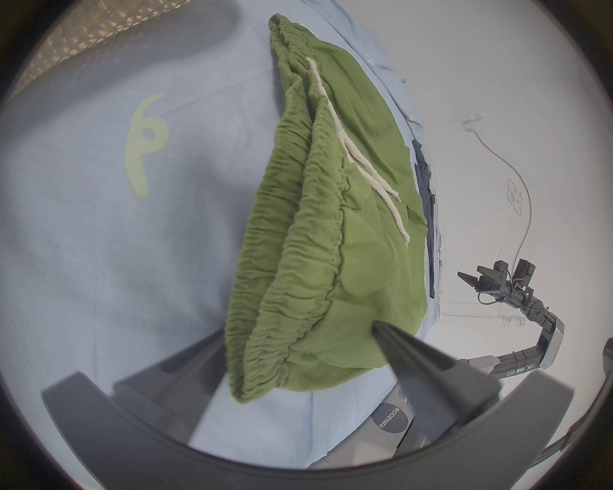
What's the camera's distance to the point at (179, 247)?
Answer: Roughly 0.063 m from the viewpoint.
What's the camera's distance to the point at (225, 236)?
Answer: Roughly 0.079 m from the viewpoint.
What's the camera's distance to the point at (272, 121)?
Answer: Roughly 0.101 m from the viewpoint.
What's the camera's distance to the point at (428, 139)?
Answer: Roughly 0.975 m from the viewpoint.
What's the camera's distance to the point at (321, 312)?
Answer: Roughly 0.079 m from the viewpoint.
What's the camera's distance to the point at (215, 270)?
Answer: Roughly 0.074 m from the viewpoint.
